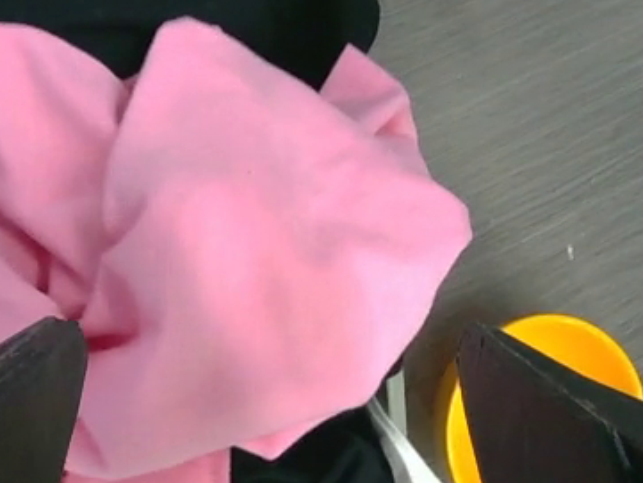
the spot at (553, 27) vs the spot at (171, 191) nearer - The spot at (171, 191).
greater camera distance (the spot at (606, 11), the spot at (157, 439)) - The spot at (606, 11).
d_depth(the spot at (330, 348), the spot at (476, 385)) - 67 millimeters.
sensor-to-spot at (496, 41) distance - 410 millimeters.
